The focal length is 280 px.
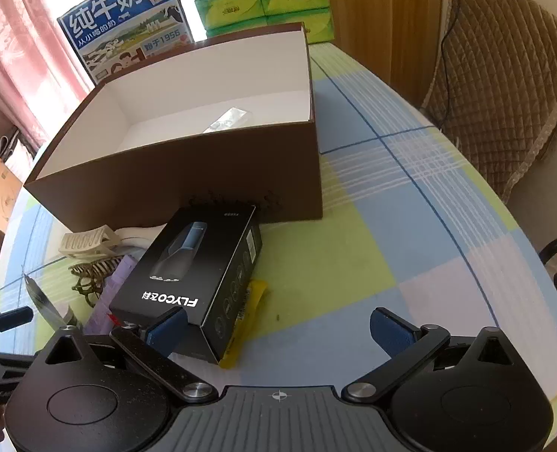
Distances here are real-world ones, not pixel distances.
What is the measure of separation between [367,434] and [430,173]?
29.9 cm

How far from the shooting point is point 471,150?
0.68m

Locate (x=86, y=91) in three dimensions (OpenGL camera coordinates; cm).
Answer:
(-102.4, 74.2, -111.9)

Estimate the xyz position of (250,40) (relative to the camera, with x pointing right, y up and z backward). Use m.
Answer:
(-0.039, 0.262, -0.330)

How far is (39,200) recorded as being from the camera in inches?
9.71

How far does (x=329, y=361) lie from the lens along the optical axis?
19.6cm

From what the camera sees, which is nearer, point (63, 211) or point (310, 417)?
point (310, 417)

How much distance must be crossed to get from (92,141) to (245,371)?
1.286ft

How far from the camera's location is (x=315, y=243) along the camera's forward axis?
0.841ft

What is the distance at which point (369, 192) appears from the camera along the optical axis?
0.28 meters

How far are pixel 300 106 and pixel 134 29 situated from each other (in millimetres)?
367

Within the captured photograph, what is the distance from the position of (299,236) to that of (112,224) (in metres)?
0.22

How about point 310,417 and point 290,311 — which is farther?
point 290,311

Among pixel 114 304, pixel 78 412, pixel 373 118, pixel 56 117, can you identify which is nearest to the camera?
pixel 78 412

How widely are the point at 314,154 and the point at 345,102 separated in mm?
225

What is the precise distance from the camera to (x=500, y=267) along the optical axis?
205 mm

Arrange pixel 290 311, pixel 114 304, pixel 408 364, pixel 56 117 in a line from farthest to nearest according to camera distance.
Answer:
pixel 56 117, pixel 290 311, pixel 114 304, pixel 408 364

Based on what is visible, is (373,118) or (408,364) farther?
(373,118)

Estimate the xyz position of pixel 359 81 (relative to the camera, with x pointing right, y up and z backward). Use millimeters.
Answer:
(130, 235, -399)

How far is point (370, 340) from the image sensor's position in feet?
0.65

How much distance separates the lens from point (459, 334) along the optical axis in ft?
0.60

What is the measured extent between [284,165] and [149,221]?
6.56 inches

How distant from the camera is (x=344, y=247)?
249mm
